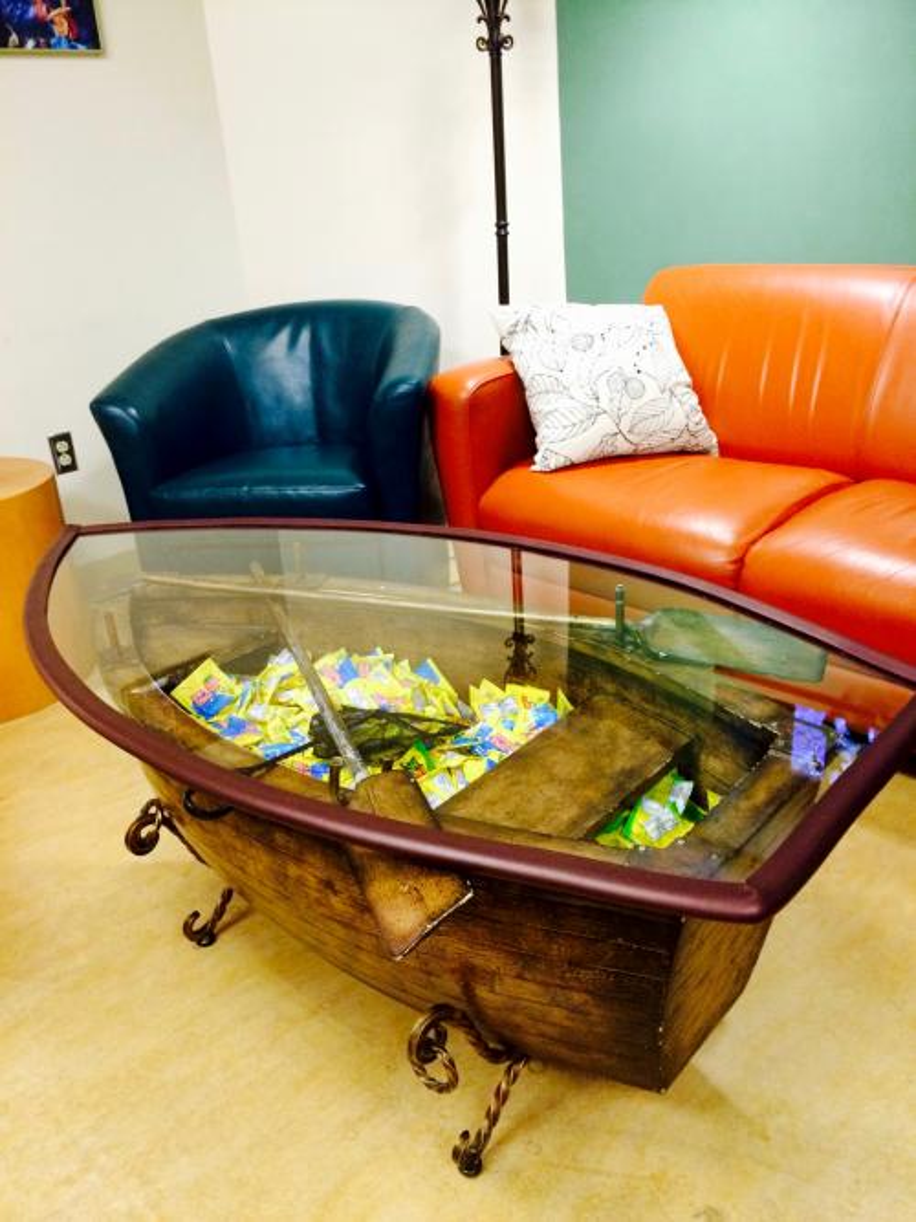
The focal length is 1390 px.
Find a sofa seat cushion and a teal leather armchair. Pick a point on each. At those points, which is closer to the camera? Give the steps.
Sofa seat cushion: at (656, 506), depth ≈ 243.0 cm
Teal leather armchair: at (275, 414), depth ≈ 320.5 cm
Comparison: 243.0 < 320.5
Closer: sofa seat cushion
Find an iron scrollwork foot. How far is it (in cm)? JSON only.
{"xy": [440, 1056], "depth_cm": 165.3}
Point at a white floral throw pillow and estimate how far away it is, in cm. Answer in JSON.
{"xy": [603, 381], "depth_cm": 264.3}
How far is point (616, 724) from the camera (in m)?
1.83
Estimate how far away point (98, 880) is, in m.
2.19
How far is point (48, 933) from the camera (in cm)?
208.8
